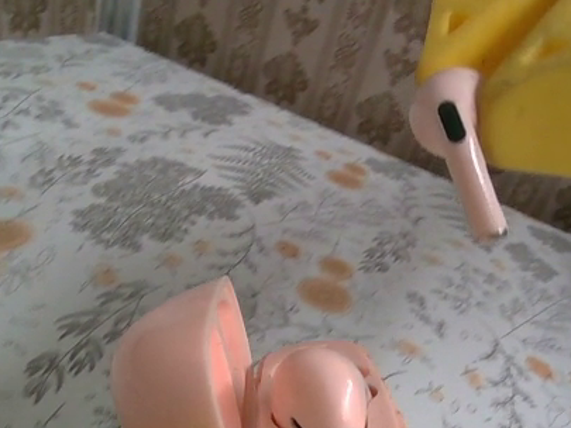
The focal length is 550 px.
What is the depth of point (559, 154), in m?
0.095
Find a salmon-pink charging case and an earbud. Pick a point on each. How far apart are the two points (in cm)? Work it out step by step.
Salmon-pink charging case: at (209, 414), depth ≈ 6.6 cm
Earbud: at (319, 389), depth ≈ 6.8 cm
Offset across the image ≈ 1.4 cm
Depth offset = 6.8 − 6.6 = 0.2 cm
Straight-line distance = √(offset across the image² + depth offset²) = √(1.4² + 0.2²) = 1.4 cm
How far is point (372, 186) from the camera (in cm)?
57.8
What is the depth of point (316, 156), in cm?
59.6
